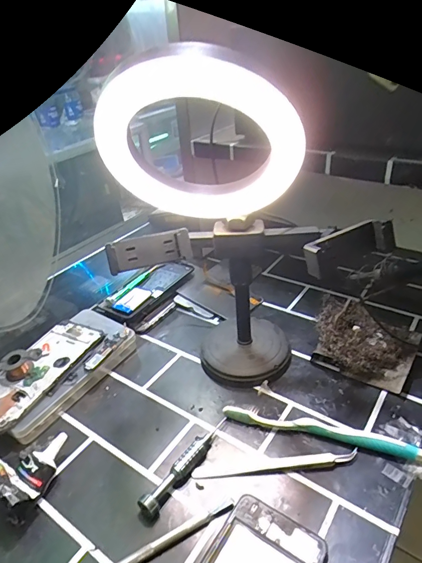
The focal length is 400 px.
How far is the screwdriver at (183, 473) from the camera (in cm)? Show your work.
Opposite edges: (223, 418), (143, 518)
Physical size parallel to the image plane: about 11.7 cm
Size in the image = sqrt((223 - 143)^2 + (518 - 418)^2) = 128 px
Depth = focal length * physical size / size in the image = 400 * 11.7 / 128 = 36.6 cm
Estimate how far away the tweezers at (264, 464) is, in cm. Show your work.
Opposite edges: (191, 474), (355, 457)
Physical size parallel to the image plane: about 14.7 cm
Size in the image = sqrt((355 - 191)^2 + (474 - 457)^2) = 165 px
Depth = focal length * physical size / size in the image = 400 * 14.7 / 165 = 35.6 cm
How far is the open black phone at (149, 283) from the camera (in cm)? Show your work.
Opposite edges: (111, 318), (188, 263)
Physical size parallel to the image plane: about 14.1 cm
Size in the image = sqrt((188 - 111)^2 + (318 - 263)^2) = 95 px
Depth = focal length * physical size / size in the image = 400 * 14.1 / 95 = 59.4 cm
